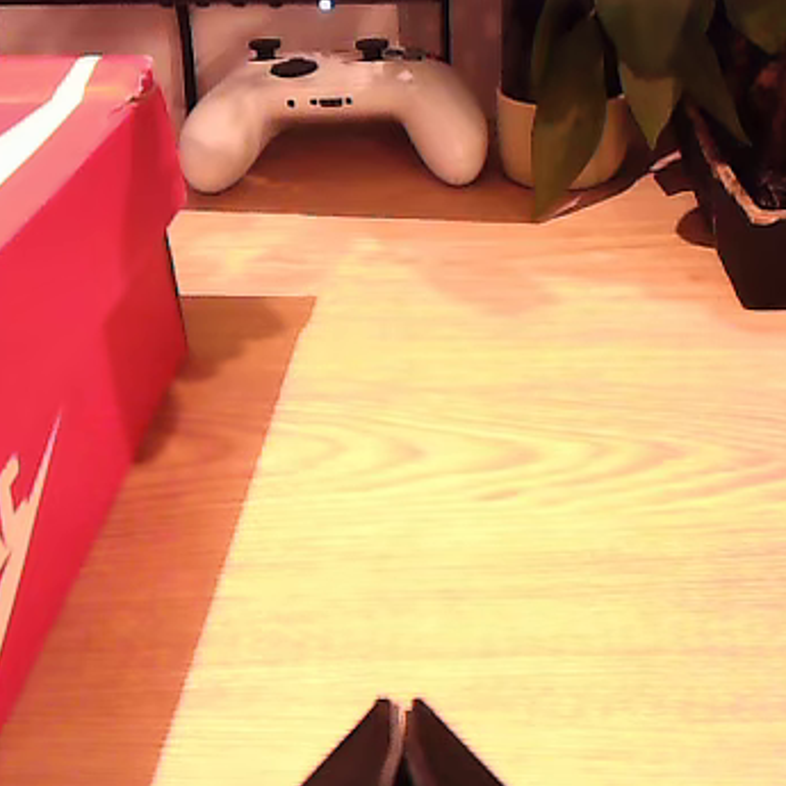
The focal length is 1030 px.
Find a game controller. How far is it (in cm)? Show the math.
Pixel: (413, 89)
Edges: (188, 117), (478, 109)
Apparent span = √((478 − 188)² + (117 − 109)²) = 290 px
Actual span ≈ 14.7 cm
Depth = focal length × actual span / apparent span = 1030 × 14.7 / 290 = 52.2 cm
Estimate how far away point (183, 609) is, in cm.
30.5
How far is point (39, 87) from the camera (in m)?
0.340
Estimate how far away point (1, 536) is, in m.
0.260
